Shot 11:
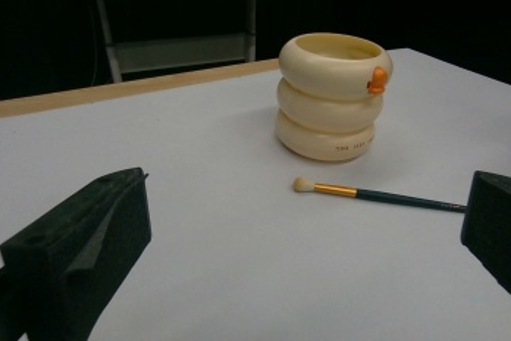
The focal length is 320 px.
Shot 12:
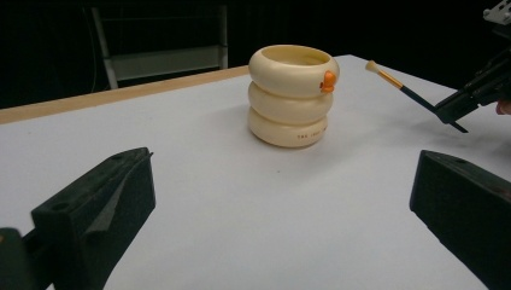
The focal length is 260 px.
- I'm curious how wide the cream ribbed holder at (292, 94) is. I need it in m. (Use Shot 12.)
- About 0.096 metres
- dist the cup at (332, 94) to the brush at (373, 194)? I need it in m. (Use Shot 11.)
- About 0.091 metres
